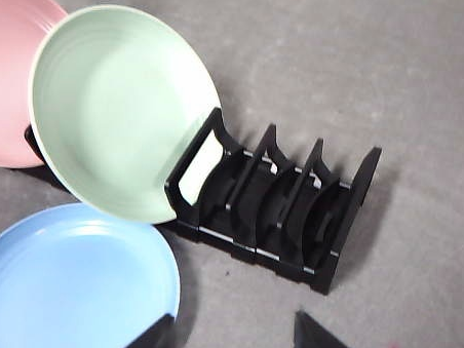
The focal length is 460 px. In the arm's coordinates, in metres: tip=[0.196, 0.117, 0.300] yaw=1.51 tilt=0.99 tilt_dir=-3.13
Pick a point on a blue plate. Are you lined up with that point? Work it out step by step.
Blue plate: pixel (61, 305)
Where the gripper would land if lowered straight down: below the image
Gap right in the image ≈ -0.182 m
Gap up in the image ≈ 0.130 m
Image right, in the arm's axes = (cos(yaw), sin(yaw)) = (cos(1.51), sin(1.51)) = (0.061, 0.998)
Image up, in the arm's axes = (-sin(yaw), cos(yaw)) = (-0.998, 0.061)
Move = gap right × image right + gap up × image up = -0.182 × (0.061, 0.998) + 0.130 × (-0.998, 0.061) = (-0.141, -0.174) m
Target = tip + move = (0.196, 0.117) + (-0.141, -0.174) = (0.055, -0.057) m
Length of the move = √((-0.141)² + (-0.174)²) = 0.224 m
Lined up (within 0.02 m)? 0.224 ≥ 0.02, so no
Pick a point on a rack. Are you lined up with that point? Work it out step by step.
Rack: pixel (285, 208)
Where the gripper would land if lowered straight down: below the image
Gap right in the image ≈ 0.023 m
Gap up in the image ≈ 0.180 m
Image right, in the arm's axes = (cos(yaw), sin(yaw)) = (cos(1.51), sin(1.51)) = (0.061, 0.998)
Image up, in the arm's axes = (-sin(yaw), cos(yaw)) = (-0.998, 0.061)
Move = gap right × image right + gap up × image up = 0.023 × (0.061, 0.998) + 0.180 × (-0.998, 0.061) = (-0.178, 0.034) m
Target = tip + move = (0.196, 0.117) + (-0.178, 0.034) = (0.018, 0.151) m
Length of the move = √((-0.178)² + 0.034²) = 0.181 m
Lined up (within 0.02 m)? 0.181 ≥ 0.02, so no
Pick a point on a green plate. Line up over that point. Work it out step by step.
Green plate: pixel (122, 111)
Where the gripper would land if lowered straight down: below the image
Gap right in the image ≈ -0.127 m
Gap up in the image ≈ 0.297 m
Image right, in the arm's axes = (cos(yaw), sin(yaw)) = (cos(1.51), sin(1.51)) = (0.061, 0.998)
Image up, in the arm's axes = (-sin(yaw), cos(yaw)) = (-0.998, 0.061)
Move = gap right × image right + gap up × image up = -0.127 × (0.061, 0.998) + 0.297 × (-0.998, 0.061) = (-0.304, -0.109) m
Target = tip + move = (0.196, 0.117) + (-0.304, -0.109) = (-0.108, 0.008) m
Length of the move = √((-0.304)² + (-0.109)²) = 0.323 m
Lined up before the move (within 0.02 m)? 0.323 ≥ 0.02, so no
